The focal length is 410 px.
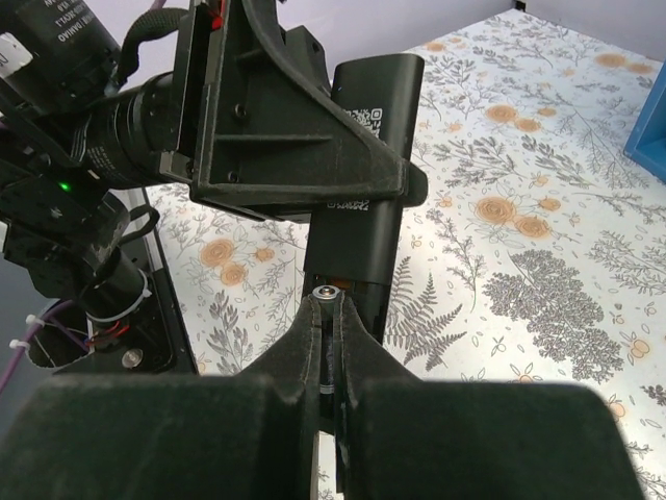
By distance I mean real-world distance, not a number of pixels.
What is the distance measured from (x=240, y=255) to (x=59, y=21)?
0.910ft

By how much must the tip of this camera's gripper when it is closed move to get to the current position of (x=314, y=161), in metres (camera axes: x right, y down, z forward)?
(-0.006, -0.055, 0.011)

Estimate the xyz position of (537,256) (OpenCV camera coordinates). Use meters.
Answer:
(0.192, 0.002, 0.384)

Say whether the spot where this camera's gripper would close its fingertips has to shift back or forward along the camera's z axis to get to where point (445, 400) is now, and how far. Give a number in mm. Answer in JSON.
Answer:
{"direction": "back", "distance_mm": 116}

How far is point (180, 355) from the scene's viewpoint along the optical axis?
1.238 ft

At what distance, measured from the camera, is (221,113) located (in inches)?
6.63

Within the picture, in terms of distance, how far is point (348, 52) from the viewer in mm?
686

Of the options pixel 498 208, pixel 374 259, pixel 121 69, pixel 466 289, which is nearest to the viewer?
pixel 374 259

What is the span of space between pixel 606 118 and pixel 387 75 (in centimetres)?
47.5

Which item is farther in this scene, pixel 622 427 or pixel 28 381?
pixel 28 381

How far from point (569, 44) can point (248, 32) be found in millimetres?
640

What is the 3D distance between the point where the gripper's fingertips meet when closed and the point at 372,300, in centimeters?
1.6

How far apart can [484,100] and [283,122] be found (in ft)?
1.57

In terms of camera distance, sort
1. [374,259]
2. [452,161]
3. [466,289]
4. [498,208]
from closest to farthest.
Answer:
[374,259] → [466,289] → [498,208] → [452,161]

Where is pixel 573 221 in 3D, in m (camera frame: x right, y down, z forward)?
(0.239, -0.033, 0.403)

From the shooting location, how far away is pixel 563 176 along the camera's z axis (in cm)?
44.5

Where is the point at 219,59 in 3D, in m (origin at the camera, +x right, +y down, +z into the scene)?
(-0.048, -0.082, 0.170)

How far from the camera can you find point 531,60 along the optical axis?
609mm

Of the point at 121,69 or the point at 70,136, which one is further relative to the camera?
the point at 70,136

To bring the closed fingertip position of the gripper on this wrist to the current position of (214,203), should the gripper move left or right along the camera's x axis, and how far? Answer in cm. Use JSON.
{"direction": "left", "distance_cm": 5.3}

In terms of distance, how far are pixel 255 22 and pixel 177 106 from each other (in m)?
0.05

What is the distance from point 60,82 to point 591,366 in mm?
391

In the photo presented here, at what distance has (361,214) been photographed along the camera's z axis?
15.6 cm

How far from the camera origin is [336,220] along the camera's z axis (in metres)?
0.16

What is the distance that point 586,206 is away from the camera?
41.3 cm

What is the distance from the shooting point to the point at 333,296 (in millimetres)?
140

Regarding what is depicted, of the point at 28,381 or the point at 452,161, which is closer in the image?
the point at 28,381
